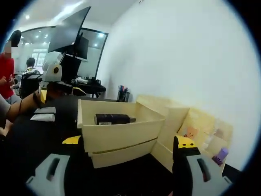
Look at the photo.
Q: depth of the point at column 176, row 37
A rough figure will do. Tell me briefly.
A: Looks like 355 mm.
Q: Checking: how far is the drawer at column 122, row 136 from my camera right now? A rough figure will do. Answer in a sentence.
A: It's about 136 mm away.
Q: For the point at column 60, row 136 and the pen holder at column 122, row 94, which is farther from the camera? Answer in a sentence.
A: It's the pen holder at column 122, row 94.
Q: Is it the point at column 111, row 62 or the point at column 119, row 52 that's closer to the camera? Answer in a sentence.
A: The point at column 119, row 52 is closer.
